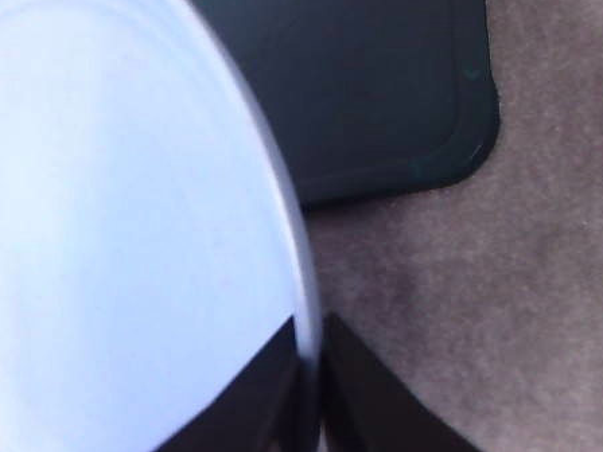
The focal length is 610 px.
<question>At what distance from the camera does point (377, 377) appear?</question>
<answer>9.6 cm</answer>
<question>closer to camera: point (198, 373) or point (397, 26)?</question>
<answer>Point (198, 373)</answer>
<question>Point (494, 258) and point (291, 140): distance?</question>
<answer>10.6 cm</answer>
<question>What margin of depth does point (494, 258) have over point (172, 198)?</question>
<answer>6.4 cm</answer>
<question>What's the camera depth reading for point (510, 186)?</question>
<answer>21.4 cm</answer>
